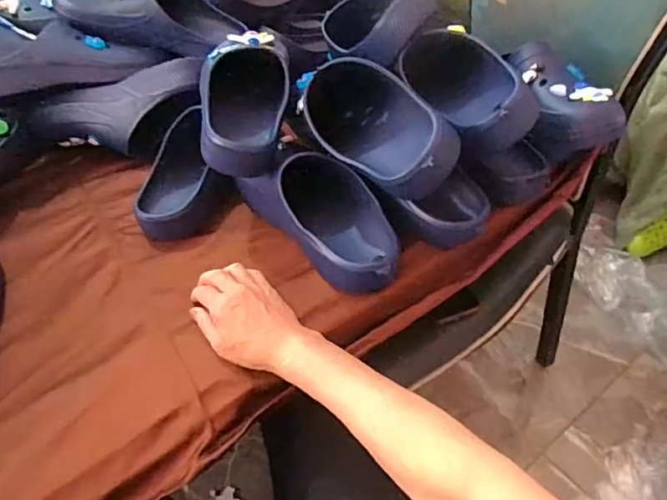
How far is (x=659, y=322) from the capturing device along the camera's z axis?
3.542 ft

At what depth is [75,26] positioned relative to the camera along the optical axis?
30.08 inches

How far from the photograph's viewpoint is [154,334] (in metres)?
0.509

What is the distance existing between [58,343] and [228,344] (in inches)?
7.38

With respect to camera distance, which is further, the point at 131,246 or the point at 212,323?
the point at 131,246

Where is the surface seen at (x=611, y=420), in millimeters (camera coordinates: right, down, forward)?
(561, 343, 1001)

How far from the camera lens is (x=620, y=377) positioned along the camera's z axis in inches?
42.21

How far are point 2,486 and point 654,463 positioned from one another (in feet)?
3.359

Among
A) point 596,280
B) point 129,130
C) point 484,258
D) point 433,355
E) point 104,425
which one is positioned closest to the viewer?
point 104,425

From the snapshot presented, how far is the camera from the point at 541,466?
3.217ft

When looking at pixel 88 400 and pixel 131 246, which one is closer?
pixel 88 400

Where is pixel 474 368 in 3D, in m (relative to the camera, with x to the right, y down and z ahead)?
(0.309, 0.257, 1.094)

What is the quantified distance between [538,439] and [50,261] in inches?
36.82

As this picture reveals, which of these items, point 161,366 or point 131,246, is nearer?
point 161,366

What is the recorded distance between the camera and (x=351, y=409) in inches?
16.20

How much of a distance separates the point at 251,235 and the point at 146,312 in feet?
0.490

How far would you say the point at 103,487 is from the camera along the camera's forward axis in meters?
0.431

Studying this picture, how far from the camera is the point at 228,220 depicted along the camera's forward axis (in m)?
0.638

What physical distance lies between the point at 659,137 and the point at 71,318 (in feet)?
4.067

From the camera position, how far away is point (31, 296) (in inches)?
22.91

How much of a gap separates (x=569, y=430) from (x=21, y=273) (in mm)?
991

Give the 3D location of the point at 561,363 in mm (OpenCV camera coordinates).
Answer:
(497, 247, 1085)

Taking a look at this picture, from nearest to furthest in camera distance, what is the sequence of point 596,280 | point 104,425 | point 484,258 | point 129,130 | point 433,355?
1. point 104,425
2. point 484,258
3. point 433,355
4. point 129,130
5. point 596,280
